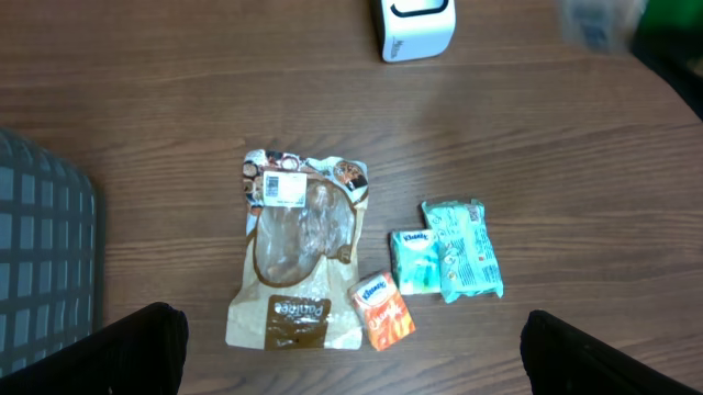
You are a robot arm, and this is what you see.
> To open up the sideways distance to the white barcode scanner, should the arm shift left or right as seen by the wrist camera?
left
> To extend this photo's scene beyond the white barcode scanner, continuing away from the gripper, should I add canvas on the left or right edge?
right
